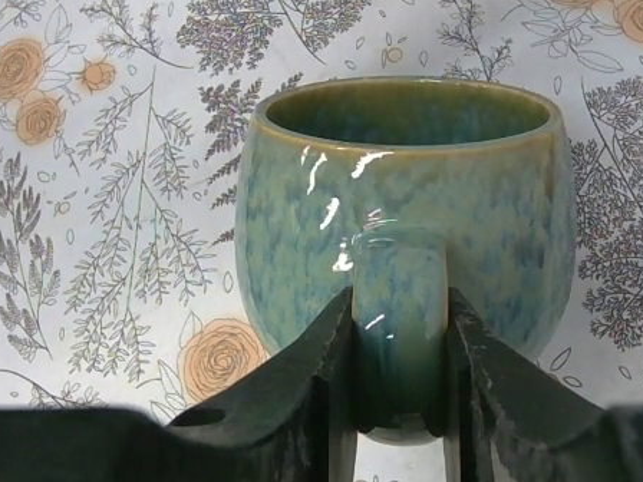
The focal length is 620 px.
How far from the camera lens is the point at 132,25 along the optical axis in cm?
34.5

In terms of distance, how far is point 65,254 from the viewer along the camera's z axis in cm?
31.6

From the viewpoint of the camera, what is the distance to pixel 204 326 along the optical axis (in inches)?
11.06

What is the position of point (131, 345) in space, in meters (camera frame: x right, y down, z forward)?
(-0.083, 0.046, 0.290)

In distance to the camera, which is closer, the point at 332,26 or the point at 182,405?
the point at 182,405

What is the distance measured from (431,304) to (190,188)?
205 mm

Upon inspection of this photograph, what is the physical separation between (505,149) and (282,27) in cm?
20.0

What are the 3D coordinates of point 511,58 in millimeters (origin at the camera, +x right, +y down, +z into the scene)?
(85, -82, 268)

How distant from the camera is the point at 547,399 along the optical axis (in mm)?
78

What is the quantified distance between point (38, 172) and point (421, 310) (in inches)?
10.88

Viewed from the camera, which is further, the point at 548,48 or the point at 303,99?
the point at 548,48

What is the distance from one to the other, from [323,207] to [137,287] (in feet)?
0.568

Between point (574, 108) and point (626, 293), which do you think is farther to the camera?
point (574, 108)

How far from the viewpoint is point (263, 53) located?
31.2 centimetres

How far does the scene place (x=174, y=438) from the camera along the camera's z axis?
43 mm

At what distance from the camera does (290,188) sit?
0.155 metres

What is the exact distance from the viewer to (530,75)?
26.2 cm

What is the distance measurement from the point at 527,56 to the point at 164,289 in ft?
0.637

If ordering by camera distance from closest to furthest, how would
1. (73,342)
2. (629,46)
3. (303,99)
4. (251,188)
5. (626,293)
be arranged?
(251,188) < (303,99) < (626,293) < (629,46) < (73,342)

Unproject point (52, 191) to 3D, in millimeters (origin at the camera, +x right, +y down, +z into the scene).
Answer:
(-133, -25, 330)

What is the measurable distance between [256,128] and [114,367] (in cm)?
16.6

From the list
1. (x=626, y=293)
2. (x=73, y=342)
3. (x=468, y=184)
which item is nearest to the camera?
(x=468, y=184)

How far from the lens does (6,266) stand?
12.84 inches
